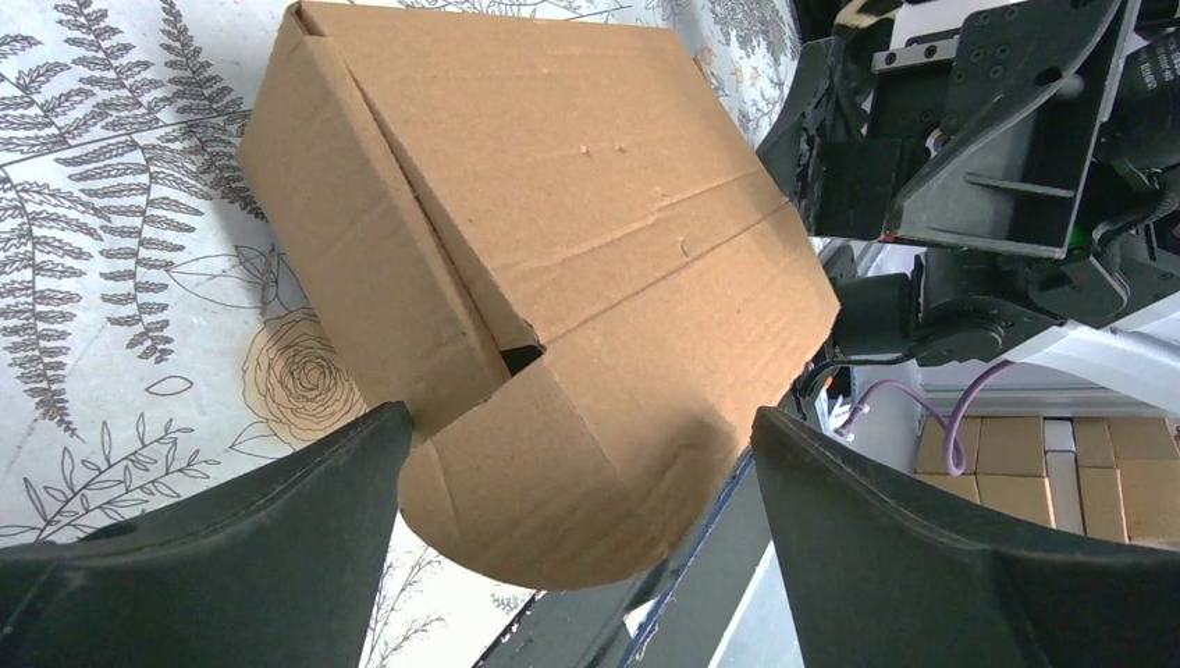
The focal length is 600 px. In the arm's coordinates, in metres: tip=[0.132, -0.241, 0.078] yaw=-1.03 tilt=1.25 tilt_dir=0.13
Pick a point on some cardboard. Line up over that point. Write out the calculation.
Cardboard: at (530, 212)
Spot straight below the gripper: (584, 415)
Gap right in the picture ≈ -0.023 m
Gap up in the picture ≈ 0.045 m
Picture right, in the arm's axes = (cos(yaw), sin(yaw)) = (cos(-1.03), sin(-1.03)) = (0.515, -0.857)
Picture up, in the arm's axes = (-sin(yaw), cos(yaw)) = (0.857, 0.515)
Move = gap right * picture right + gap up * picture up = -0.023 * (0.515, -0.857) + 0.045 * (0.857, 0.515) = (0.027, 0.043) m
Goal = tip + move = (0.132, -0.241) + (0.027, 0.043) = (0.159, -0.198) m
Distance to move = sqrt(0.027^2 + 0.043^2) = 0.051 m
Lined up to begin with (within 0.02 m)? 0.051 >= 0.02, so no
